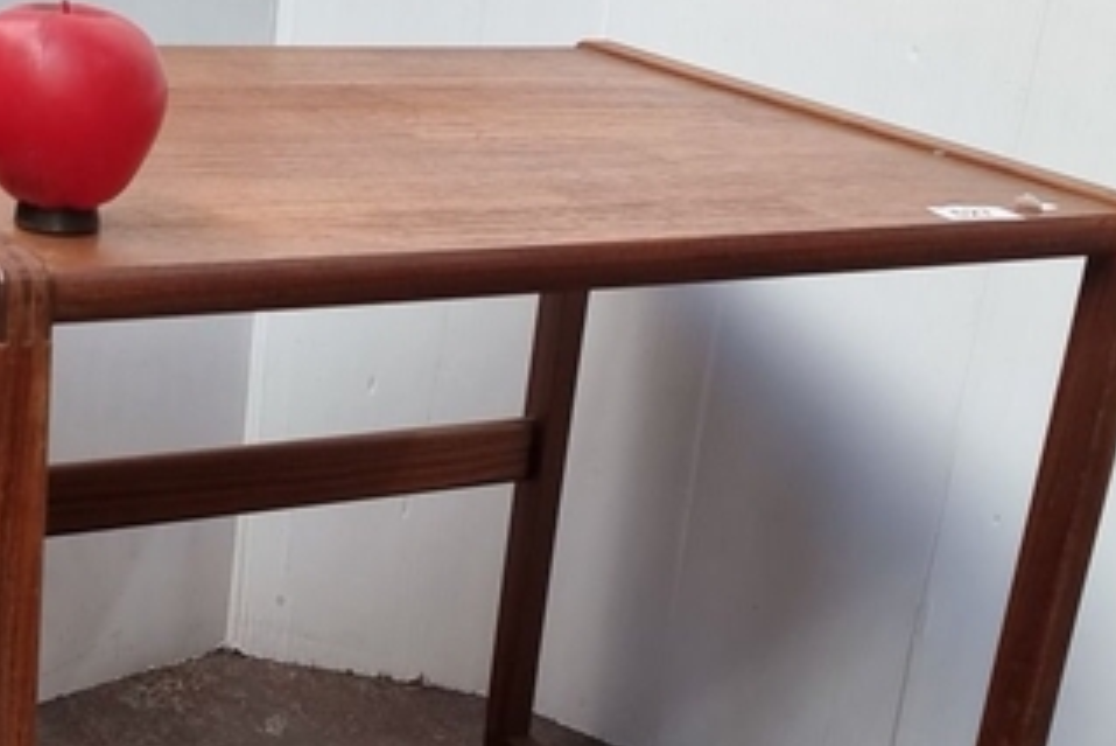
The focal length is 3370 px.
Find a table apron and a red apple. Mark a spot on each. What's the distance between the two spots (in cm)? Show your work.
Table apron: pixel (124, 495), depth ≈ 195.9 cm
Red apple: pixel (61, 110), depth ≈ 142.9 cm
Difference across the image ≈ 14.6 cm
Depth difference = 195.9 - 142.9 = 53.0 cm
Distance = √(difference across the image² + depth difference²) = √(14.6² + 53.0²) = 55.0 cm
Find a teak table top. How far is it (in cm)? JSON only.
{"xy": [393, 173], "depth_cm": 167.8}
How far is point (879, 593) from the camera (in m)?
2.199
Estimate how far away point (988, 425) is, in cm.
211.1
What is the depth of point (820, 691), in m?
2.256
